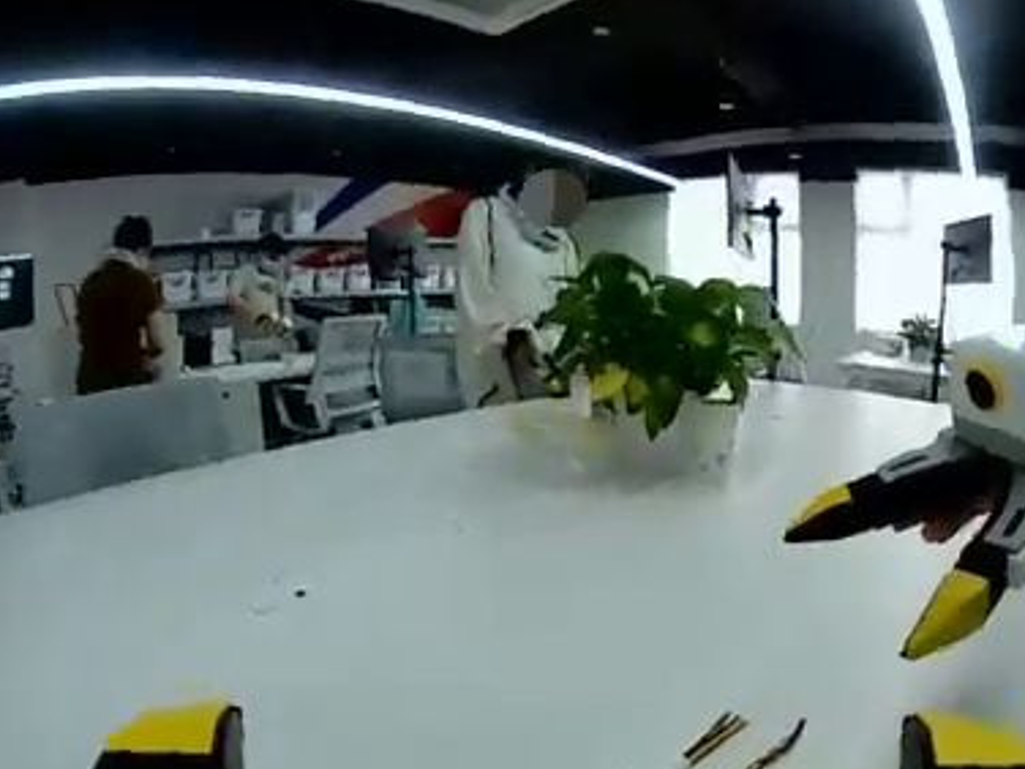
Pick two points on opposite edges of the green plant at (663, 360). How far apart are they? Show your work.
Physical size ≈ 22.4 cm
Endpoints: (646, 430), (682, 282)
Size in pixels = √((682 − 646)² + (430 − 282)²) = 152 px
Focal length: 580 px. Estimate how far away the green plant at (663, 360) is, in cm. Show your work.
Depth = focal length × physical size ÷ size in pixels = 580 × 22.4 ÷ 152 = 85.5 cm
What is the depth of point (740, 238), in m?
2.091
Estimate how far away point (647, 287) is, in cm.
82.6
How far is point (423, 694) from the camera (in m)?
0.362
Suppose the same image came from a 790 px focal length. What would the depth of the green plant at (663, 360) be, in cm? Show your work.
Depth = focal length × physical size ÷ size in pixels = 790 × 22.4 ÷ 152 = 116.4 cm
